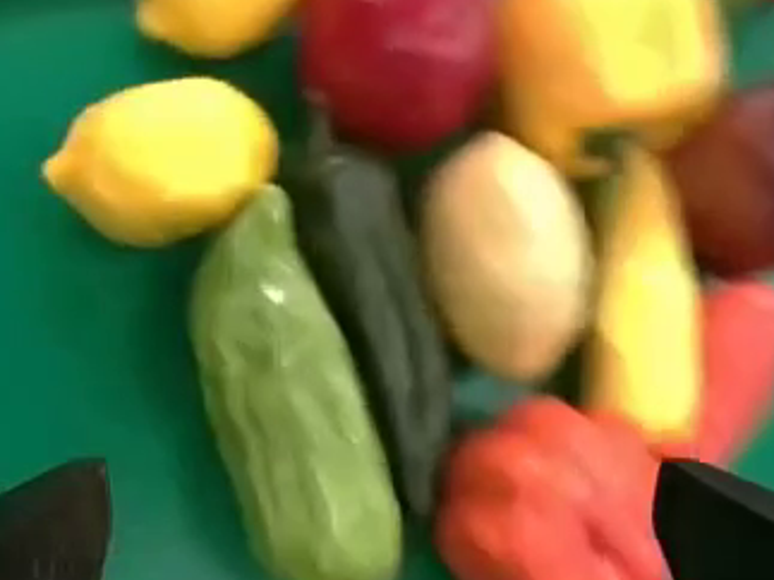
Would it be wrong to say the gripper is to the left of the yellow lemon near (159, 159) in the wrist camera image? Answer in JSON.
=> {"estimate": "yes"}
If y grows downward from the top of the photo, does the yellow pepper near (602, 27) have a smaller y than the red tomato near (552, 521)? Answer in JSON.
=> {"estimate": "yes"}
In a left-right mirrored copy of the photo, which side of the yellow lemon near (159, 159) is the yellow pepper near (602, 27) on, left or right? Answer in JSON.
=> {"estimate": "left"}
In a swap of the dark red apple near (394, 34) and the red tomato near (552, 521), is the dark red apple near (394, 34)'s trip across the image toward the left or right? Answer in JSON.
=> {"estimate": "right"}
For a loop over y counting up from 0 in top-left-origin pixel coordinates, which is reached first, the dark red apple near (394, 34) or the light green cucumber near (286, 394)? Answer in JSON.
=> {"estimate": "the dark red apple"}
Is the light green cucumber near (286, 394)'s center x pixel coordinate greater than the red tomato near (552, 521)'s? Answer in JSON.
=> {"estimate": "no"}
